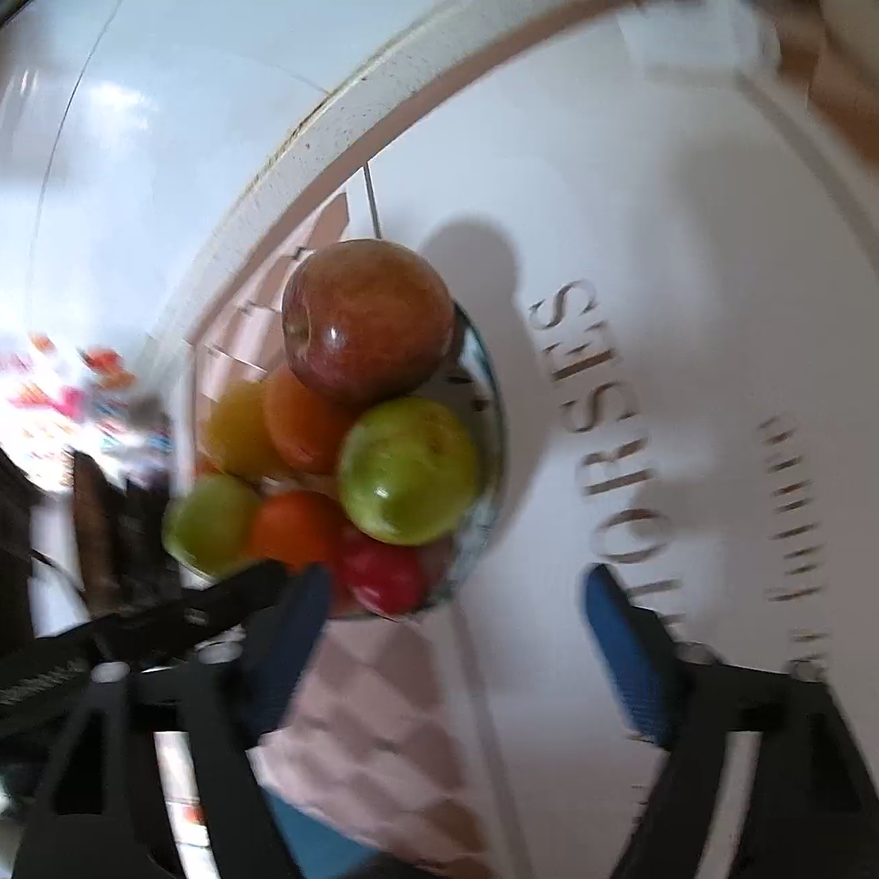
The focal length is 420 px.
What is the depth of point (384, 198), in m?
0.242
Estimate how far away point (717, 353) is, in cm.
13.4
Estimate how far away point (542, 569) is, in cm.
17.6
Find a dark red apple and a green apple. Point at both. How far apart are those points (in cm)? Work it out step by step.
Dark red apple: at (366, 312), depth ~ 12.5 cm
Green apple: at (408, 462), depth ~ 14.2 cm
Gap across the image ~ 4.9 cm
Depth gap = 14.2 - 12.5 = 1.7 cm
Distance = sqrt(gap across the image**2 + depth gap**2) = sqrt(4.9**2 + 1.7**2) = 5.2 cm
